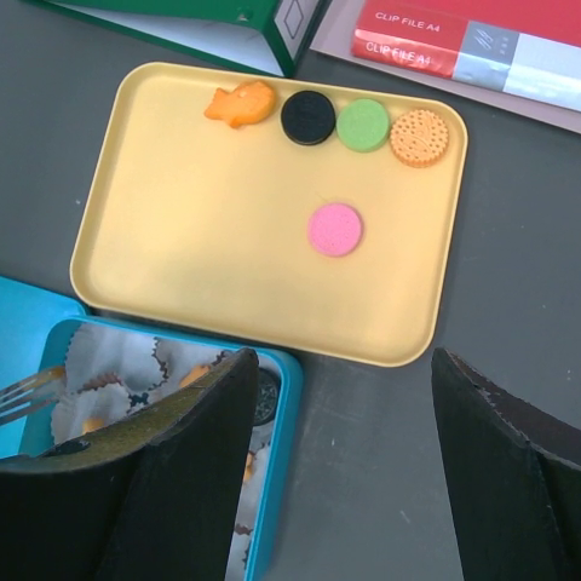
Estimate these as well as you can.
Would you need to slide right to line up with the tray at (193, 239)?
No.
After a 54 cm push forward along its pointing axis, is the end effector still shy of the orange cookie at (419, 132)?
No.
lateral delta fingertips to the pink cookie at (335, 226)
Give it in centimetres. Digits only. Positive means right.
-1.2
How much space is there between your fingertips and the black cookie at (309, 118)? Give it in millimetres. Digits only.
303
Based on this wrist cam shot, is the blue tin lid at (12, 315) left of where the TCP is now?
Yes.
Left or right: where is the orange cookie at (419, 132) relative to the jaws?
right
